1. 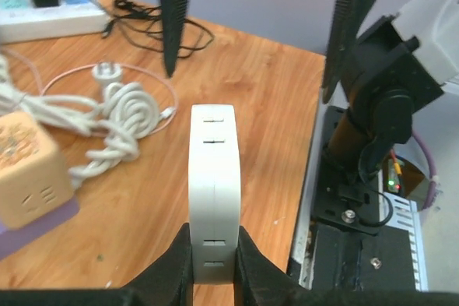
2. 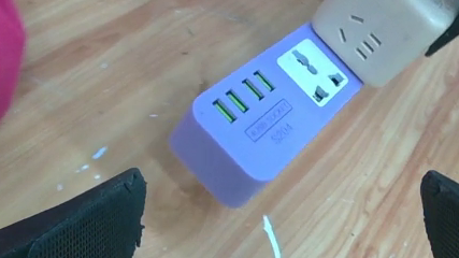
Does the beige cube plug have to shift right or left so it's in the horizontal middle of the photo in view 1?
right

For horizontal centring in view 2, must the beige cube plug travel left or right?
left

